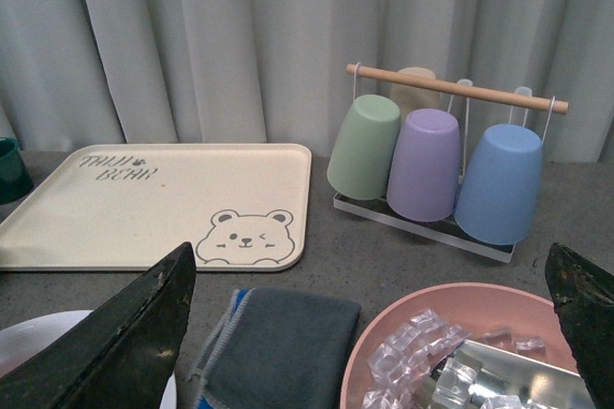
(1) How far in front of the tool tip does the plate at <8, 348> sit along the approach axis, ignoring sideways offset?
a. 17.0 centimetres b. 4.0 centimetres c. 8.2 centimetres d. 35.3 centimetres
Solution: a.
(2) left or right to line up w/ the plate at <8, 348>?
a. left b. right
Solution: a.
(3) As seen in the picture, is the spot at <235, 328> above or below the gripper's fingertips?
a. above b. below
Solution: b.
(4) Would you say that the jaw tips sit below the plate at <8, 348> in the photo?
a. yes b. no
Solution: b.
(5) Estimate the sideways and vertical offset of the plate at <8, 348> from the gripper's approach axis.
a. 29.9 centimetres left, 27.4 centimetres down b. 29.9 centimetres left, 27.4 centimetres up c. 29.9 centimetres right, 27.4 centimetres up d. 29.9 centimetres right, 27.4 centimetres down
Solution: a.
